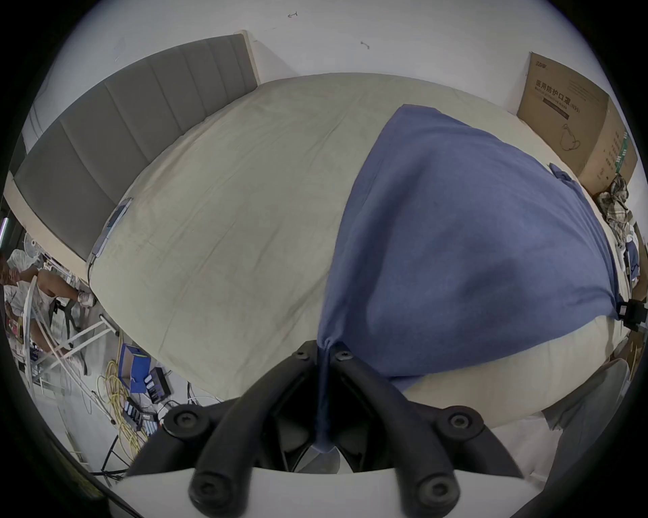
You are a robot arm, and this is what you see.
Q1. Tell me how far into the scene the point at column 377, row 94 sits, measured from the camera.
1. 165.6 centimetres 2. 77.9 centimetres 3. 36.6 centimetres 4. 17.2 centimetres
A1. 3

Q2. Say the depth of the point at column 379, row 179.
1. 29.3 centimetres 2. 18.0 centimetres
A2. 2

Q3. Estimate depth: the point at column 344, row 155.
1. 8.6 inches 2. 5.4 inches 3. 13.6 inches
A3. 1

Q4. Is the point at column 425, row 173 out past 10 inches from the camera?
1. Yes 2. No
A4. 2

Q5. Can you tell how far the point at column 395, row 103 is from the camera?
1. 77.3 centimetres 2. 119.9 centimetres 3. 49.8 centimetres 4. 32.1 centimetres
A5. 4

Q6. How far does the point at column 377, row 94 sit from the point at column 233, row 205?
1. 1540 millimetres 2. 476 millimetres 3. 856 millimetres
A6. 2

